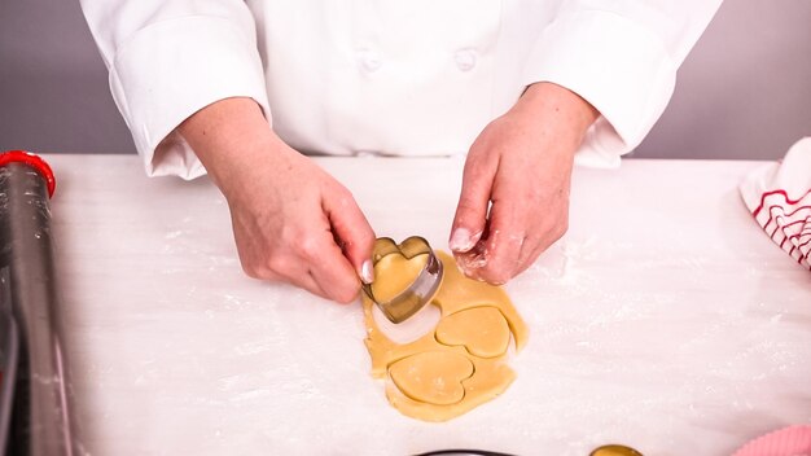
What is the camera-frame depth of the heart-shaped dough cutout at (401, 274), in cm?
73.3
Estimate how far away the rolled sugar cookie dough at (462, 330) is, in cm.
72.2
